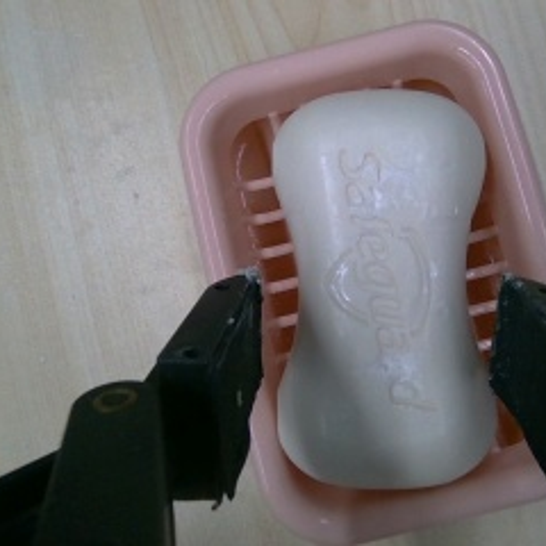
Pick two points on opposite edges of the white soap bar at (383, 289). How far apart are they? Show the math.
Actual size ≈ 8.8 cm
Endpoints: (380, 91), (387, 487)
Size in the image = sqrt((387 - 380)^2 + (487 - 91)^2) = 396 px
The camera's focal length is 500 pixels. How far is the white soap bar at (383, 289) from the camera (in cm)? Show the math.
Distance from the camera = focal length * actual size / size in the image = 500 * 8.8 / 396 = 11.1 cm
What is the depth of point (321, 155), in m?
0.107
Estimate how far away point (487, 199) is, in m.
0.129
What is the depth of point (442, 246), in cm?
10.5
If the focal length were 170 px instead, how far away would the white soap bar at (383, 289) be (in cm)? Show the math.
Distance from the camera = focal length * actual size / size in the image = 170 * 8.8 / 396 = 3.8 cm
